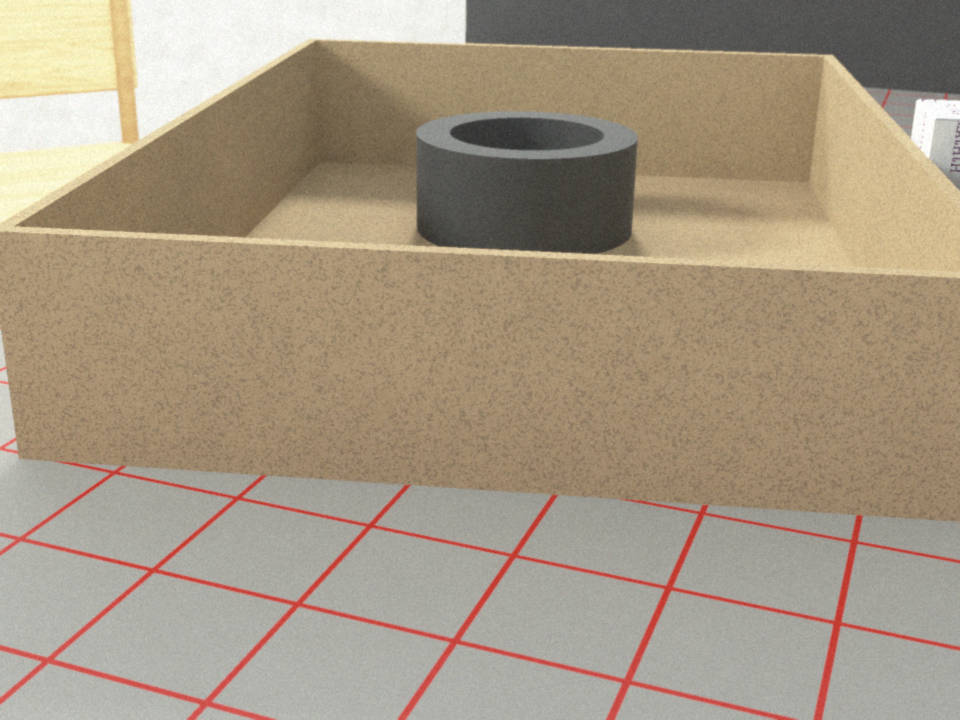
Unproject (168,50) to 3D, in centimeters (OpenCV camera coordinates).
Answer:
(-82.3, -81.8, 335.0)

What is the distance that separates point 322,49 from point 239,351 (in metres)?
0.401

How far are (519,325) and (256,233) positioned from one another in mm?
290

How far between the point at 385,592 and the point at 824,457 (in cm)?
13.5

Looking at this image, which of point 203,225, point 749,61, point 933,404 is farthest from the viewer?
point 749,61

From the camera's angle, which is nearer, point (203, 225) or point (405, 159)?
point (203, 225)

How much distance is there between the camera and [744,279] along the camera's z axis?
0.353 metres

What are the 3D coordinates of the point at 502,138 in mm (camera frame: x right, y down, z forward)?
(12, -115, 660)

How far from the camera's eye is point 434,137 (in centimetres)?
61.0

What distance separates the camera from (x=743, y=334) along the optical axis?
1.177 feet

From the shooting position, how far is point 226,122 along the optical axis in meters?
0.577

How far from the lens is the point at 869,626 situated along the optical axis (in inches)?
12.69

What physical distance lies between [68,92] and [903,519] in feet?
6.087

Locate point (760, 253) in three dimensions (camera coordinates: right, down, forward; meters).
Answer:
(0.134, -0.051, 0.606)

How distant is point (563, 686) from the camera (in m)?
0.298

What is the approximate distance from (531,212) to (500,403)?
0.222 metres

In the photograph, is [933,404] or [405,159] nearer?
[933,404]

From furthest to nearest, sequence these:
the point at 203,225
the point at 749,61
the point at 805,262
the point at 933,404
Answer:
the point at 749,61 → the point at 805,262 → the point at 203,225 → the point at 933,404

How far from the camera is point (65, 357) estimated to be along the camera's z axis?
0.386 m

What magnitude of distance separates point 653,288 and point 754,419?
0.050 meters

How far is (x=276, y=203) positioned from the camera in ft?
2.199

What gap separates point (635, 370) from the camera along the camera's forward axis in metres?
0.367
